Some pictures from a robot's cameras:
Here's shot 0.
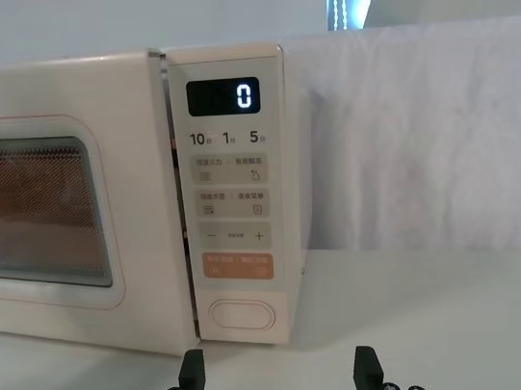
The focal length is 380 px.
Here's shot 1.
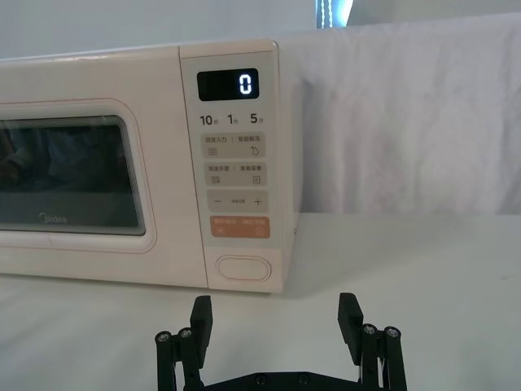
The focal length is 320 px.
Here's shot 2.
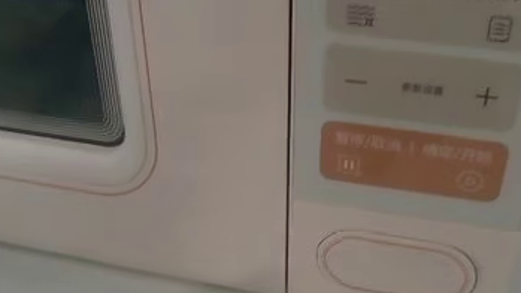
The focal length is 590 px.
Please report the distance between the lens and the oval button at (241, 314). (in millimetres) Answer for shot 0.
~324mm

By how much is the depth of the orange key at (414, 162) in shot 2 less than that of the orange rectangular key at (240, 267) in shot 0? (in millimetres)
119mm

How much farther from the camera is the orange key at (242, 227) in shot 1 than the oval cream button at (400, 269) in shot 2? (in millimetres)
95mm

